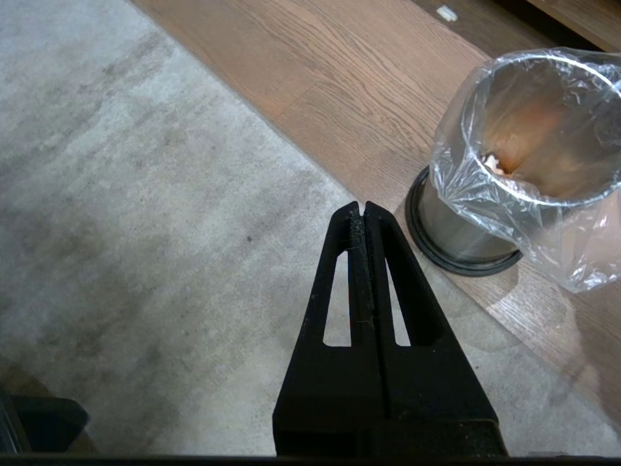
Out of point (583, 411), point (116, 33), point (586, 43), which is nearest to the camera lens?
point (583, 411)

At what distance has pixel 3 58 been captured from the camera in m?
0.950

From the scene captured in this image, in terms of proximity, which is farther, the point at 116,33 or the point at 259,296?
the point at 116,33

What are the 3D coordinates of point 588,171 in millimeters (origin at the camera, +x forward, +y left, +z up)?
(515, -352, 78)

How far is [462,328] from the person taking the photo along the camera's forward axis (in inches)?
27.88

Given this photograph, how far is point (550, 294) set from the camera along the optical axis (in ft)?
2.354

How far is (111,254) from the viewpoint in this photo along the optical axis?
2.600ft

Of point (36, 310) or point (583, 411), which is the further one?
point (36, 310)

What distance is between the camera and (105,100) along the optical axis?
2.943 feet

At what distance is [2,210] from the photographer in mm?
839

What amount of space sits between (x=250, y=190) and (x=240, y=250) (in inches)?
4.76

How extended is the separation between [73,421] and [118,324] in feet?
0.541

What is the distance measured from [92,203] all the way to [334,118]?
50.6 cm

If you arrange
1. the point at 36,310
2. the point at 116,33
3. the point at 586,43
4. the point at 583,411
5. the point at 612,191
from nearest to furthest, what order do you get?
the point at 612,191
the point at 583,411
the point at 36,310
the point at 586,43
the point at 116,33

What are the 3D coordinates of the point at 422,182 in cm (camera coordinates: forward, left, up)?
(77.4, -20.8, 9.3)

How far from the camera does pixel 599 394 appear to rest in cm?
66.5

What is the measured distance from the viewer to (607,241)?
0.468 metres

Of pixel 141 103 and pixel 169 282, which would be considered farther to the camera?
pixel 141 103

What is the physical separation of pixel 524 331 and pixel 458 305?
12.0 cm

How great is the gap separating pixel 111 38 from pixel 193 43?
7.34 inches

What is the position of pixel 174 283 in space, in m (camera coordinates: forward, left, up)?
(0.768, 0.248, -0.092)

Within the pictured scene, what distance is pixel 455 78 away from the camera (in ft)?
2.845

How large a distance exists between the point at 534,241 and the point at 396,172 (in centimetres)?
38.3
